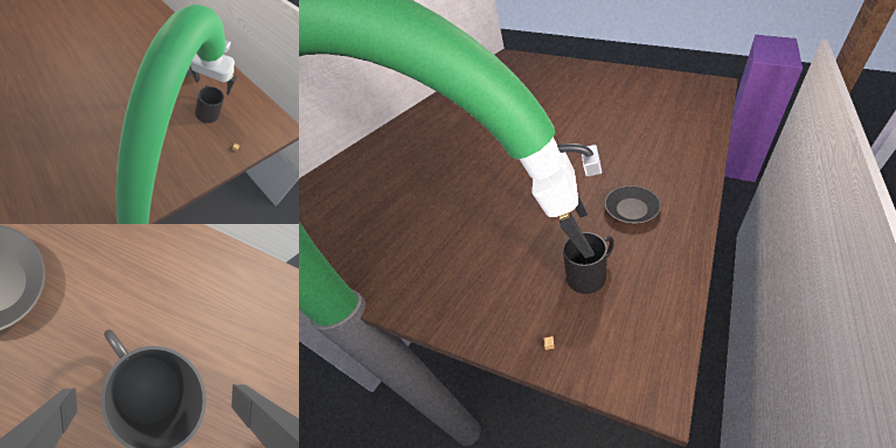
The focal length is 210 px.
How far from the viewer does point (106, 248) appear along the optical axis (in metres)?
0.302

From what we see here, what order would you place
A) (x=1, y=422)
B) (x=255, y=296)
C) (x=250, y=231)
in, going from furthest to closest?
(x=250, y=231), (x=255, y=296), (x=1, y=422)

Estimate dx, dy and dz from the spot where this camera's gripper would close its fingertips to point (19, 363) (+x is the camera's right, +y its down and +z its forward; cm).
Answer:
(-16.8, -0.7, 12.6)

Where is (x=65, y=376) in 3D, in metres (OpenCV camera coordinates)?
(-0.106, 0.052, 0.267)

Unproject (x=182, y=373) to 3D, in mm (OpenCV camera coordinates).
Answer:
(36, 41, 229)

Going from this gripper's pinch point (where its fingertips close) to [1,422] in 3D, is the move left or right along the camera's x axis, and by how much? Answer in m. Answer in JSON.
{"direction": "left", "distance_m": 0.181}

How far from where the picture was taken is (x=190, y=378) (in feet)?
0.677

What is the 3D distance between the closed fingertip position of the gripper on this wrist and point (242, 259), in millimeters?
270

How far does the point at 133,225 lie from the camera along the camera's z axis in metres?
0.311

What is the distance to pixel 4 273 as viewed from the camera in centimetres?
28.1

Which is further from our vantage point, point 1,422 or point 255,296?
point 255,296

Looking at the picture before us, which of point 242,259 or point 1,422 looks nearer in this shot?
point 1,422

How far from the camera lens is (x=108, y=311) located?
286mm

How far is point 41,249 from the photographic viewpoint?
295 mm

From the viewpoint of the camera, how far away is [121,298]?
29.0 cm

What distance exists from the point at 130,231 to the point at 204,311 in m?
0.159

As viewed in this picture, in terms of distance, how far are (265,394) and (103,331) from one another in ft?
0.764

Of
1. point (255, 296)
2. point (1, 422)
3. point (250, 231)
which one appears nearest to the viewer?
point (1, 422)

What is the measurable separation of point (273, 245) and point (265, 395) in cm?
52.6

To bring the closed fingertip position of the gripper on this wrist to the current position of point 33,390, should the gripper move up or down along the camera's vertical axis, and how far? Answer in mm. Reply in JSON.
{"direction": "down", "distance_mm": 27}

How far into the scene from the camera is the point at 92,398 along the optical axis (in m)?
0.265

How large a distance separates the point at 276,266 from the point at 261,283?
0.129ft

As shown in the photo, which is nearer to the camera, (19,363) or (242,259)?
(19,363)

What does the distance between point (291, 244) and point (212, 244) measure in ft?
1.393

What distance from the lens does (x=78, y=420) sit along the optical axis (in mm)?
259

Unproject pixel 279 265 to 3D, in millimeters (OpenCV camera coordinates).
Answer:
(195, -106, 317)

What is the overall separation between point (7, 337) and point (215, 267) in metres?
0.299
